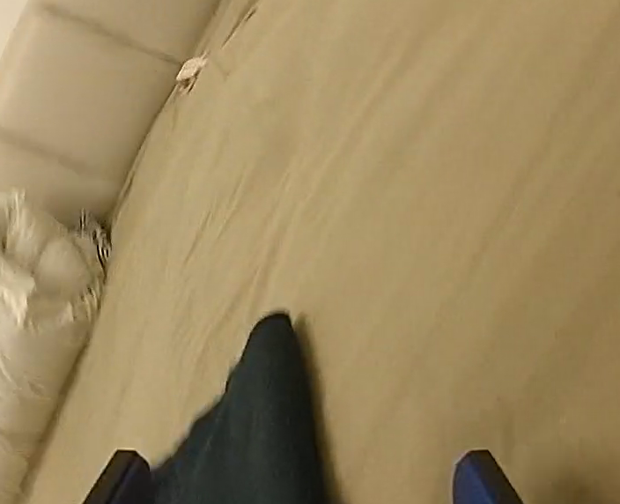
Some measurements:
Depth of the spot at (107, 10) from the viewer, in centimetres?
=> 149.9
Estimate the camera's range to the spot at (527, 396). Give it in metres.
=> 0.143
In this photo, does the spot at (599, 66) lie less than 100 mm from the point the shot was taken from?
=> Nope.
